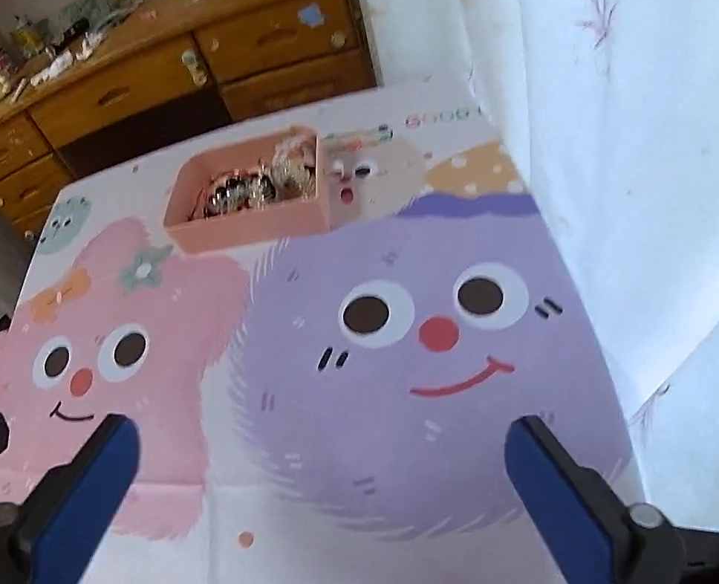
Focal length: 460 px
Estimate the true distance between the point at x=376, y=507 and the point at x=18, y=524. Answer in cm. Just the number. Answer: 28.2
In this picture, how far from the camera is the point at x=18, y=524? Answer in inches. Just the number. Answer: 2.3
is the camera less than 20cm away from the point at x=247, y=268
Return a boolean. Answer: false
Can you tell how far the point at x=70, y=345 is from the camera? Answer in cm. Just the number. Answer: 44.3
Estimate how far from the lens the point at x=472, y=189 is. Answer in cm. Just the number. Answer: 45.6
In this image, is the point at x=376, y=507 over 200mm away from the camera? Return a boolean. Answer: true
